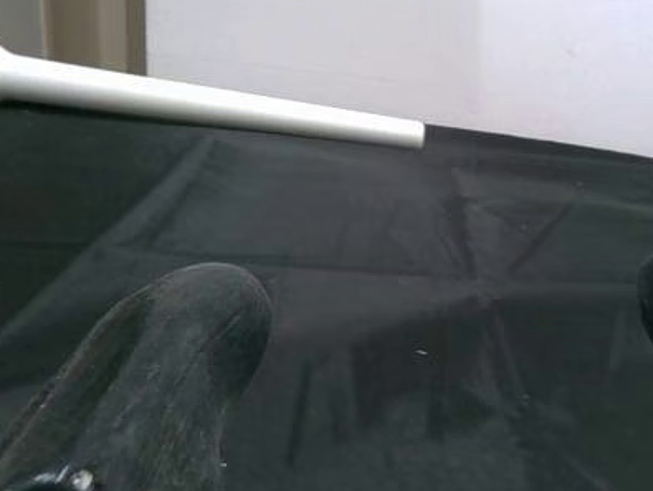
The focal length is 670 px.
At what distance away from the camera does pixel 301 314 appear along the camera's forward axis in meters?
0.299

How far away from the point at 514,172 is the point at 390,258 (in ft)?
0.717

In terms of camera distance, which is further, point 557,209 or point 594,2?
point 594,2

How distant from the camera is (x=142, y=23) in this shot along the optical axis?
69.6cm

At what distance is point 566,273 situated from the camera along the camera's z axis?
14.31 inches

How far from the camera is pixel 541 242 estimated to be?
0.406m

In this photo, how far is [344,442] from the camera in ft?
0.727

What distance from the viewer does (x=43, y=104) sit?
0.579 metres

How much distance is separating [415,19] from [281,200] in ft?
1.087

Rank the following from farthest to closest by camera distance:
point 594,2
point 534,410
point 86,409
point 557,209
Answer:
point 594,2 → point 557,209 → point 534,410 → point 86,409

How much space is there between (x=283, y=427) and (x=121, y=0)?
58.6 cm

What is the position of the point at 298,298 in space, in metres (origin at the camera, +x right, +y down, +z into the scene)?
(-0.012, 0.024, 0.315)

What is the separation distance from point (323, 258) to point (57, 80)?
0.321 metres

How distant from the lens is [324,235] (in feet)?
1.289

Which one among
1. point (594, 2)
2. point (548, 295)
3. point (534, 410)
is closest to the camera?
point (534, 410)

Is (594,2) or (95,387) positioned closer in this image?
(95,387)

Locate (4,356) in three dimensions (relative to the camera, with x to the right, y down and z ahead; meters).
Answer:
(-0.115, 0.039, 0.255)

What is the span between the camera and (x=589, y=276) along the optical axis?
360 millimetres

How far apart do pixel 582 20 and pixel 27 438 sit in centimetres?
71.4

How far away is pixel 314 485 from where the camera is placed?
0.203 m

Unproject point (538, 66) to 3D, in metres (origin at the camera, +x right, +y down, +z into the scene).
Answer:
(0.225, -0.191, 0.684)

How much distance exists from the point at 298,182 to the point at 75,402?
1.386ft

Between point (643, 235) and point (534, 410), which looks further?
point (643, 235)
